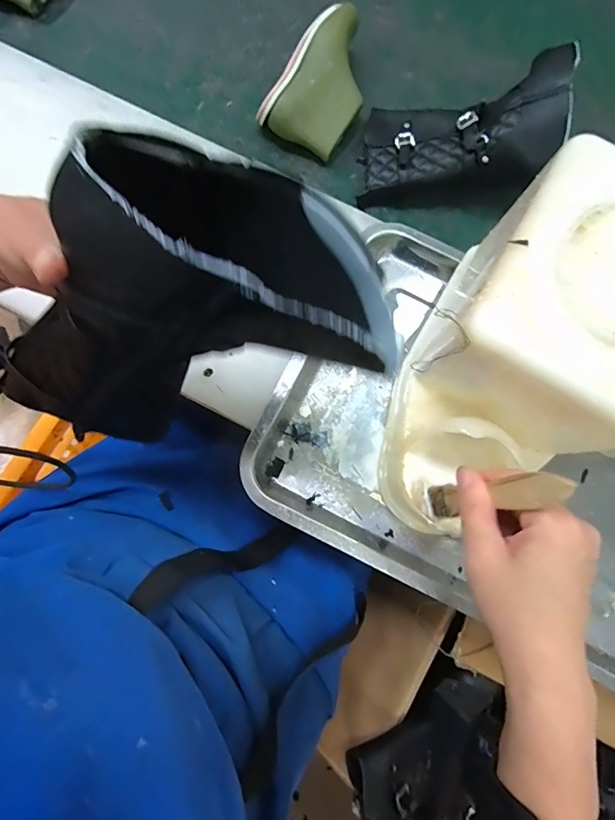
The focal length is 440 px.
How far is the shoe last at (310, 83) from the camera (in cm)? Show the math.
Opposite edges: (356, 8), (277, 137)
Real span across the line of sight: about 16.6 cm
Span in pixels = sqrt((356 - 277)^2 + (137 - 8)^2) = 151 px
Distance from the camera = focal length * real span / span in pixels = 440 * 16.6 / 151 = 48.4 cm
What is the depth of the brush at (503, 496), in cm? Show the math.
Opposite edges: (427, 500), (576, 488)
Real span across the line of sight: about 9.0 cm
Span in pixels = sqrt((576 - 427)^2 + (500 - 488)^2) = 149 px
Distance from the camera = focal length * real span / span in pixels = 440 * 9.0 / 149 = 26.6 cm
